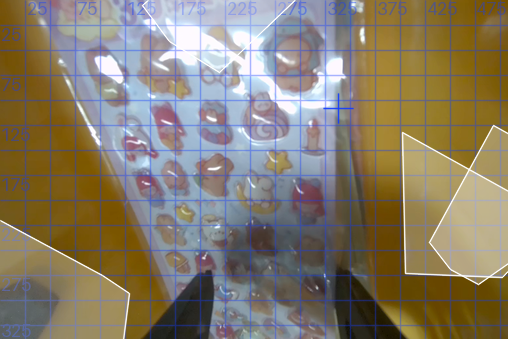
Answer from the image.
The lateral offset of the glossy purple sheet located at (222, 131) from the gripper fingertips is 2cm left.
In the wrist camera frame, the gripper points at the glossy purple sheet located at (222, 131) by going up.
